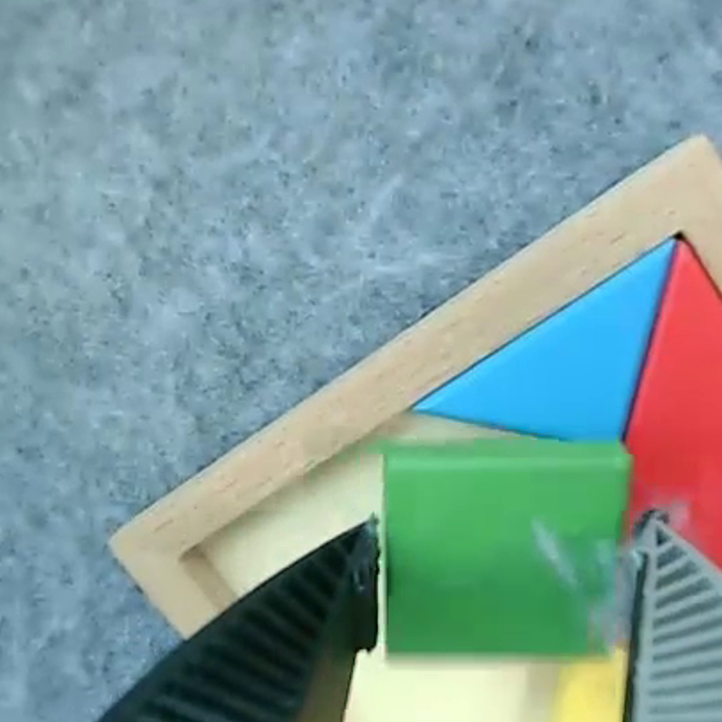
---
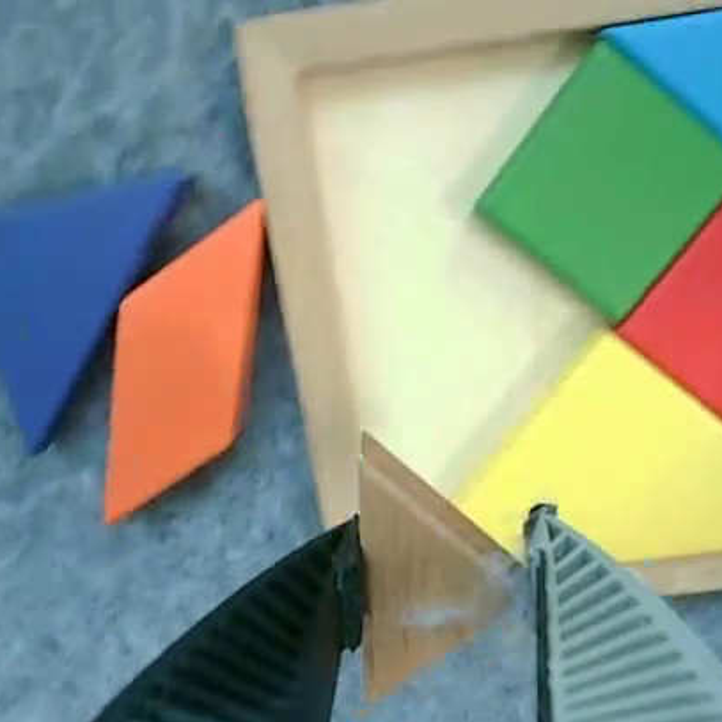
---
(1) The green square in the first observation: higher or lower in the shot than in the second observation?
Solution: Lower.
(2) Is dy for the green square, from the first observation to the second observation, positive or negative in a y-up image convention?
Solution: Positive.
